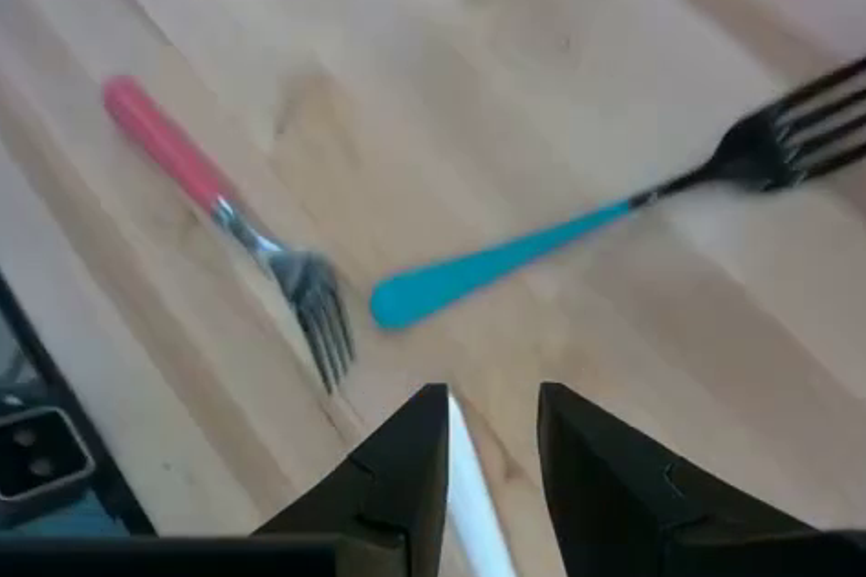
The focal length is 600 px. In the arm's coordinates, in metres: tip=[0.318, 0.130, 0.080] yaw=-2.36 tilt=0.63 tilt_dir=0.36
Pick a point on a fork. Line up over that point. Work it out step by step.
Fork: at (303, 273)
Going straight down, the gripper lands at: (635, 352)
Offset right in the picture: about -0.127 m
Offset up in the picture: about 0.019 m
Picture right, in the arm's axes = (cos(yaw), sin(yaw)) = (cos(-2.36), sin(-2.36)) = (-0.710, -0.704)
Picture up, in the arm's axes = (-sin(yaw), cos(yaw)) = (0.704, -0.710)
Move = offset right * picture right + offset up * picture up = -0.127 * (-0.710, -0.704) + 0.019 * (0.704, -0.710) = (0.104, 0.076) m
Target = tip + move = (0.318, 0.130) + (0.104, 0.076) = (0.422, 0.206) m
Distance to move = sqrt(0.104^2 + 0.076^2) = 0.129 m
Lined up to begin with (within 0.02 m)? 0.129 >= 0.02, so no
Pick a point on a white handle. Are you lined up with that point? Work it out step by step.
White handle: at (471, 502)
Going straight down, the gripper lands at: (635, 352)
Offset right in the picture: about -0.051 m
Offset up in the picture: about -0.055 m
Picture right, in the arm's axes = (cos(yaw), sin(yaw)) = (cos(-2.36), sin(-2.36)) = (-0.710, -0.704)
Picture up, in the arm's axes = (-sin(yaw), cos(yaw)) = (0.704, -0.710)
Move = offset right * picture right + offset up * picture up = -0.051 * (-0.710, -0.704) + (-0.055) * (0.704, -0.710) = (-0.003, 0.075) m
Target = tip + move = (0.318, 0.130) + (-0.003, 0.075) = (0.315, 0.205) m
Distance to move = sqrt((-0.003)^2 + 0.075^2) = 0.075 m
Lined up (within 0.02 m)? 0.075 >= 0.02, so no
